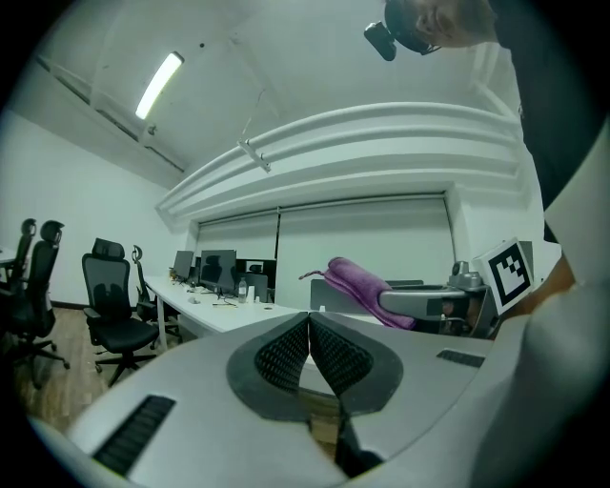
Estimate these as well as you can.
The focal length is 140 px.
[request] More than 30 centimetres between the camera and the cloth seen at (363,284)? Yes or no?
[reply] no
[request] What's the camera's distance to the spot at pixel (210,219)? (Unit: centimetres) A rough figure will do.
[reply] around 207 centimetres
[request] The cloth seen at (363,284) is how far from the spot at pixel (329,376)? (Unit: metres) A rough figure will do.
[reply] around 0.12 metres
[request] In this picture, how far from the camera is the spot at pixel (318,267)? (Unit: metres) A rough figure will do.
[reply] around 1.36 metres
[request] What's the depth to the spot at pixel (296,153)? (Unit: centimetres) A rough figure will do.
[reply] around 110 centimetres
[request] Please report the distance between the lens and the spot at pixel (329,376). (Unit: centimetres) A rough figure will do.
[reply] around 8 centimetres
